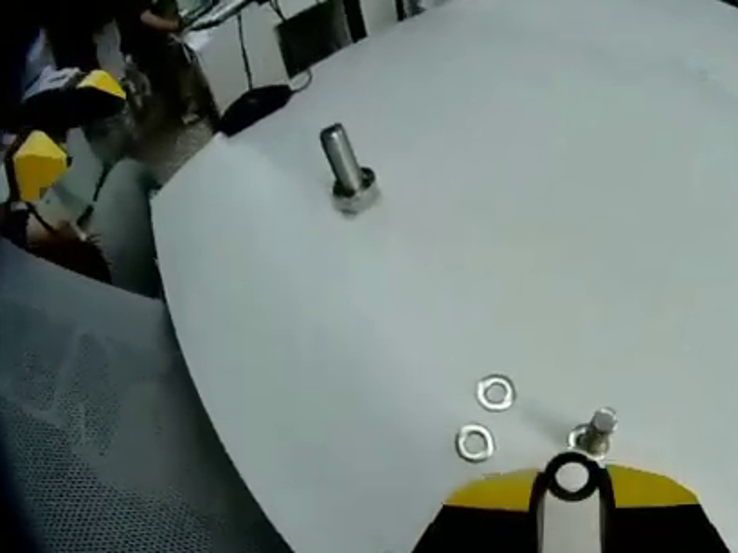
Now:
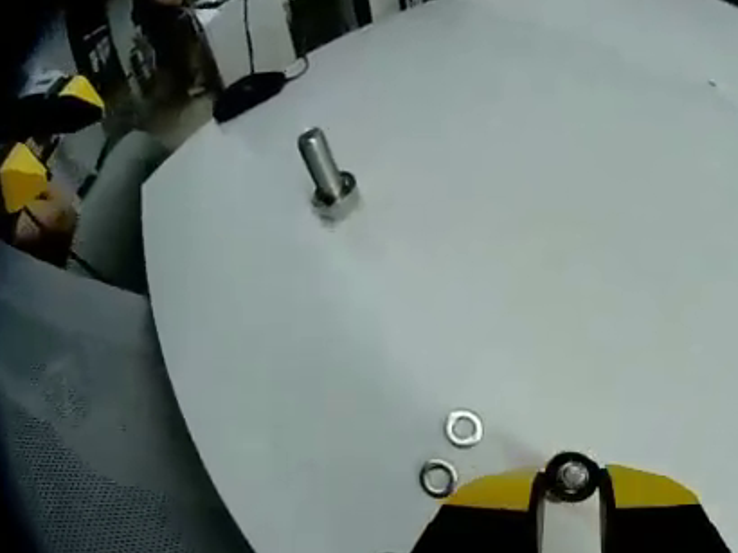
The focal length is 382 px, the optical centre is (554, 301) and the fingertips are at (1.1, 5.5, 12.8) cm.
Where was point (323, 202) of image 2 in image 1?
[342, 196]
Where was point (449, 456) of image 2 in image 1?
[483, 421]
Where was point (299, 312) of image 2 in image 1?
[324, 301]
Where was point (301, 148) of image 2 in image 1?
[323, 142]
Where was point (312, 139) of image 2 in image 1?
[334, 134]
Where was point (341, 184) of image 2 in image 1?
[360, 178]
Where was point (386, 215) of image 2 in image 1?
[404, 208]
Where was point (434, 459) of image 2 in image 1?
[468, 425]
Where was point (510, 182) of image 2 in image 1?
[520, 171]
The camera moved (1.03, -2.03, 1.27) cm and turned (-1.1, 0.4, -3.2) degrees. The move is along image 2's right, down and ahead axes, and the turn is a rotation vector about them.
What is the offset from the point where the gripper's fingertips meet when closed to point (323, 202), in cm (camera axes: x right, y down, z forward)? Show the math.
Same point in image 1: (342, 196)
Lens distortion: too large to triangulate
Estimated depth ≈ 22.4 cm
Right of the camera ≈ -16.1 cm
Down from the camera ≈ -6.9 cm
From the fingertips = (right, down, depth) - fingertips = (-16.1, -6.9, 22.4) - (1.1, 5.5, 12.8) = (-17.2, -12.4, 9.6) cm
Is that point where the fingertips would close? no
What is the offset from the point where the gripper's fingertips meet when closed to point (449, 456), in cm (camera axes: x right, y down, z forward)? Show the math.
Same point in image 1: (483, 421)
Lens distortion: too large to triangulate
Estimated depth ≈ 17.3 cm
Right of the camera ≈ -5.2 cm
Down from the camera ≈ 7.7 cm
From the fingertips = (right, down, depth) - fingertips = (-5.2, 7.7, 17.3) - (1.1, 5.5, 12.8) = (-6.3, 2.2, 4.5) cm
Is that point where the fingertips would close? no
